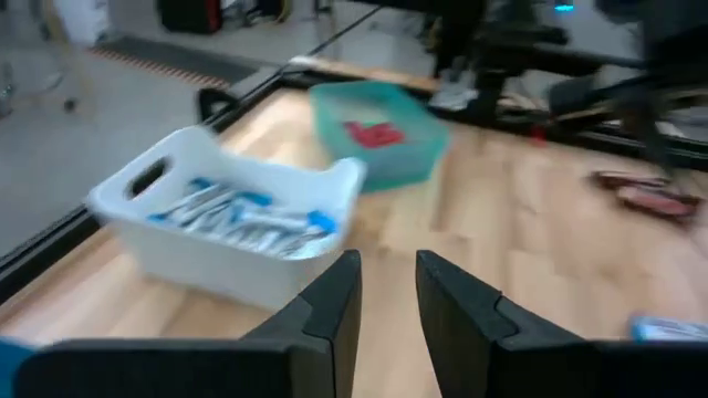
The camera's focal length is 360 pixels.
Projected onto the approach axis, the distance from the fingertips to the white handled bin seen at (222, 226) comes to 21.5 centimetres.
In this image, the white handled bin seen at (222, 226) sits on the gripper's left.
